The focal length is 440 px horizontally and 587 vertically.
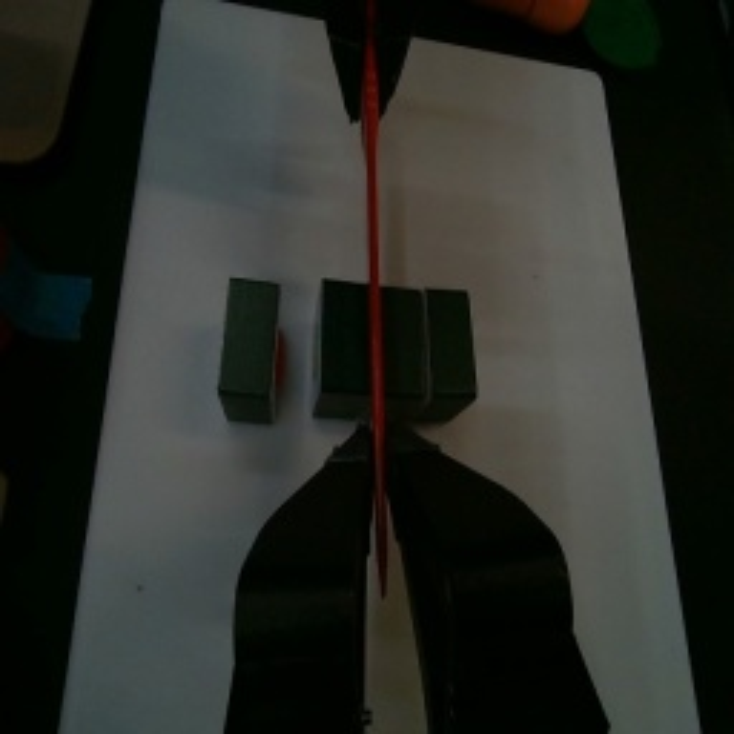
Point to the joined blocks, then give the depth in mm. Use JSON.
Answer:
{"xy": [422, 342], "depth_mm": 176}

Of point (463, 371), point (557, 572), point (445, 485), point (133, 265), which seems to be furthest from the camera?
point (133, 265)

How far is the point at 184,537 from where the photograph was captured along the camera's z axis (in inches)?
6.93

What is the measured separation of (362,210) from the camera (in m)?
0.23

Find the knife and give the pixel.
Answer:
(374, 262)

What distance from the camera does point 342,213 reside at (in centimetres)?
22.5

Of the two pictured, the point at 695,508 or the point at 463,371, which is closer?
the point at 463,371

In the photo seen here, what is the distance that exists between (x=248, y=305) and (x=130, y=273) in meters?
0.07

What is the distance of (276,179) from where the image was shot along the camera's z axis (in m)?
0.23

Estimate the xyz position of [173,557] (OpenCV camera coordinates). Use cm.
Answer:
(-7.7, 5.6, 17.4)

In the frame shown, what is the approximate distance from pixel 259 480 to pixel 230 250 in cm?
8.4

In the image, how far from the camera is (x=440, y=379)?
0.17 m

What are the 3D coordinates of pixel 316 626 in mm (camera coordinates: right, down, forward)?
(-8, 30, 69)

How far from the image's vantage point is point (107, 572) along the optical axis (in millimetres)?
169

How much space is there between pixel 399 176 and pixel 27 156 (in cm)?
18.2

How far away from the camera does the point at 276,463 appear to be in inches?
7.42

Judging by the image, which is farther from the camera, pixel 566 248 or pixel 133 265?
pixel 566 248

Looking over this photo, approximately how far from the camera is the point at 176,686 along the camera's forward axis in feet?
0.53

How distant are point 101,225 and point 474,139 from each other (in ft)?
0.65
